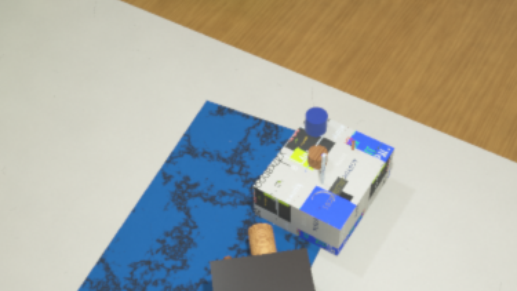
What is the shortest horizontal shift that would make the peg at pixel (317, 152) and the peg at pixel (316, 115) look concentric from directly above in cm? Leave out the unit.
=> 5.3
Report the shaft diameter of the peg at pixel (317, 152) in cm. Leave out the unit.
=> 2.4
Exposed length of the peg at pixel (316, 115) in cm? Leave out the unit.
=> 2.4
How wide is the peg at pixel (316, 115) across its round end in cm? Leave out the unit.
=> 2.8
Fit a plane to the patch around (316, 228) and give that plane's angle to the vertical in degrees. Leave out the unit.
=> 0
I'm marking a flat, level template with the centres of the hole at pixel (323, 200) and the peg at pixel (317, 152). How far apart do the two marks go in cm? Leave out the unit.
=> 5.8
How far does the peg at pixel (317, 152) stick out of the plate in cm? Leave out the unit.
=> 1.7
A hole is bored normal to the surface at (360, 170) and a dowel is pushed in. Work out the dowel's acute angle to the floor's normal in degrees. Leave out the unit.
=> 0
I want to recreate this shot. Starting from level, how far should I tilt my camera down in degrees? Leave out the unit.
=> 51
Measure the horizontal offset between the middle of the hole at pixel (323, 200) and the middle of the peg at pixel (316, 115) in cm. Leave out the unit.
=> 11.0
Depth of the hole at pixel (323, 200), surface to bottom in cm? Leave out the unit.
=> 0.3
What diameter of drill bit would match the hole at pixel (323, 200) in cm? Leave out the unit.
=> 2.8
